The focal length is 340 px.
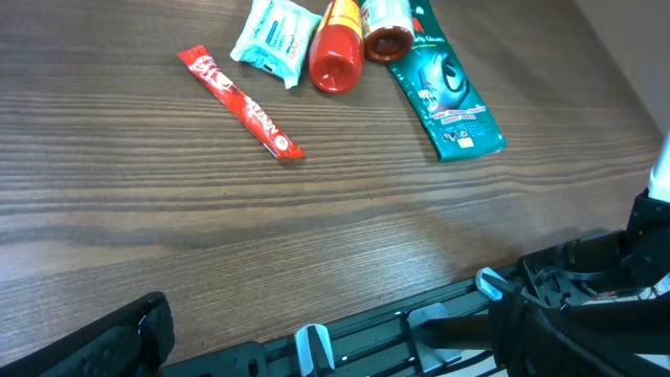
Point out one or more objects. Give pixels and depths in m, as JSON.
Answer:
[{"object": "black rail", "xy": [366, 338], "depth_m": 0.289}]

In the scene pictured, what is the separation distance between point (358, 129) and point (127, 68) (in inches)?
9.44

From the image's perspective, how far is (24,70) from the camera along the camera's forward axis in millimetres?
278

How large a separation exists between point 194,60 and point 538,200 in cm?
46.9

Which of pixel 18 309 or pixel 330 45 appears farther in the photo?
pixel 330 45

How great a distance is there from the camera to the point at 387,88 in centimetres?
44.3

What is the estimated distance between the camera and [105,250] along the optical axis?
25.3 centimetres

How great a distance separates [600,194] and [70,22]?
0.73 meters

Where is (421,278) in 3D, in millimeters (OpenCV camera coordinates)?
(88, 92, 351)

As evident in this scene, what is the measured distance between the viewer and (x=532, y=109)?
0.56 meters

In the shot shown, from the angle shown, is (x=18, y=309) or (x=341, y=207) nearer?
(x=18, y=309)

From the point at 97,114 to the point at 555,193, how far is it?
0.57 metres

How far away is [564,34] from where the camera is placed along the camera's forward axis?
0.73 meters

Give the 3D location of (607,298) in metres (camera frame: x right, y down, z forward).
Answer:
(0.313, 0.126, 0.387)

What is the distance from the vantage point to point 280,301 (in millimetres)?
288

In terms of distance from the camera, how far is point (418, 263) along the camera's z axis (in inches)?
14.05

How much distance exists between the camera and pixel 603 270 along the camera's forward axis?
362mm

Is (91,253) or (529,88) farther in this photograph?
(529,88)
